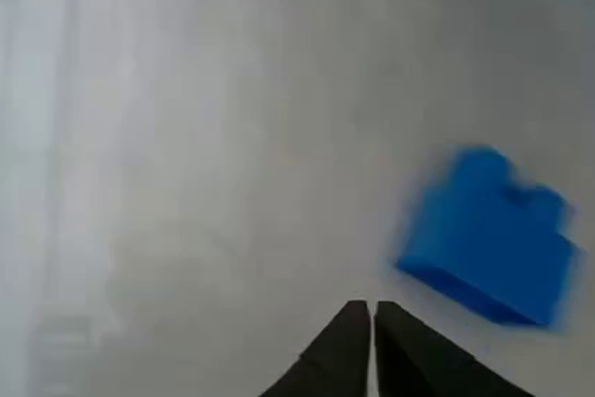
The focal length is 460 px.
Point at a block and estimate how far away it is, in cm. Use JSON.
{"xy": [490, 240], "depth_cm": 17.2}
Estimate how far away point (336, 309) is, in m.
0.18
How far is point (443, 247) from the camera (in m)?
0.17
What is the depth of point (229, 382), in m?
0.17
